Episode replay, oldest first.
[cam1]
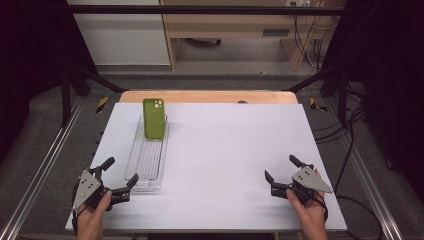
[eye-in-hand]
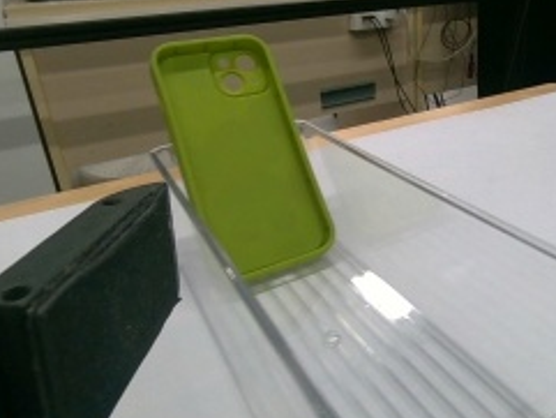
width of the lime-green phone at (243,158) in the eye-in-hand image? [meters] Approximately 0.075 metres.
